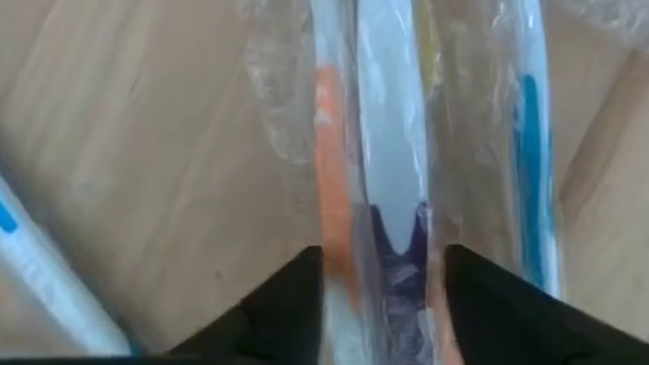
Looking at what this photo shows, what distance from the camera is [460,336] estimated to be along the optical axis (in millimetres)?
94

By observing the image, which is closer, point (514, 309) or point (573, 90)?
point (514, 309)

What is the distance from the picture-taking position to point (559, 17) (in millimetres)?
117

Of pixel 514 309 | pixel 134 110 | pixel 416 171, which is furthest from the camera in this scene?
pixel 134 110

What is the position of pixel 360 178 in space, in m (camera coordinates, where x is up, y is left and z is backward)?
(0.001, -0.008, -0.099)

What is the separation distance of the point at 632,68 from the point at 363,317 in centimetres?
9.9

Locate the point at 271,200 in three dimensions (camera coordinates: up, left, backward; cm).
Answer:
(-0.5, 1.4, -12.0)

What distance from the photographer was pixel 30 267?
113 millimetres

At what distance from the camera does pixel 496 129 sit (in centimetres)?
11.2

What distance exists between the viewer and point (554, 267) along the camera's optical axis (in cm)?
11.3

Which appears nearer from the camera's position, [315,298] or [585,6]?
[315,298]

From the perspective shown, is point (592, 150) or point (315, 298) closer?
point (315, 298)

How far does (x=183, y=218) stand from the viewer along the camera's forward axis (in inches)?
4.71

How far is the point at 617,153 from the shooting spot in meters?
0.122

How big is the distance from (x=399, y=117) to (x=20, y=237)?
0.095m

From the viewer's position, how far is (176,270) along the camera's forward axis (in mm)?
121

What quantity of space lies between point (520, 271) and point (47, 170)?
12.3 centimetres

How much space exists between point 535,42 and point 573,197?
0.151 feet

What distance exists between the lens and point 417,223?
0.097 m

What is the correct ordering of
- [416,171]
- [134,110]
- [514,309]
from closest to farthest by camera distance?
[514,309], [416,171], [134,110]

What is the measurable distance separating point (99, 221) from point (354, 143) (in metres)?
0.070

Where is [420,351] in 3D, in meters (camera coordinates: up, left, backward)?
(-0.041, -0.023, -0.108)

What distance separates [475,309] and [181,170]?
7.8 cm
